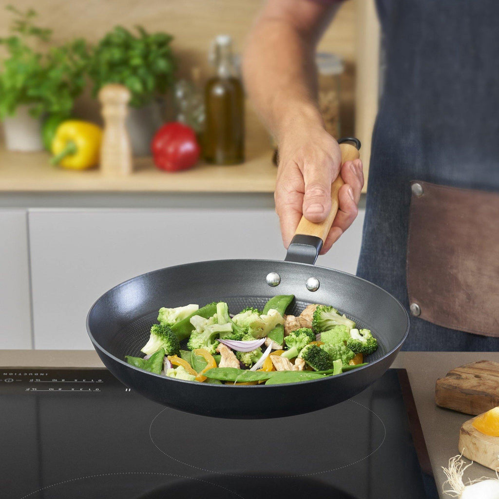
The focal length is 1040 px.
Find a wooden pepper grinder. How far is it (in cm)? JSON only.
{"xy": [115, 130], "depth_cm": 187.3}
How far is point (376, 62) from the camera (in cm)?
181.3
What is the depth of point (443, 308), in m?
1.393
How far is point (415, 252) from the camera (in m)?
1.415
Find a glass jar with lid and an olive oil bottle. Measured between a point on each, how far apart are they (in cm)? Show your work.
Glass jar with lid: pixel (329, 90), depth ≈ 195.0 cm
Olive oil bottle: pixel (224, 109), depth ≈ 191.8 cm
Difference across the image ≈ 20.1 cm
Depth difference = 195.0 - 191.8 = 3.2 cm
Total distance = √(difference across the image² + depth difference²) = √(20.1² + 3.2²) = 20.4 cm
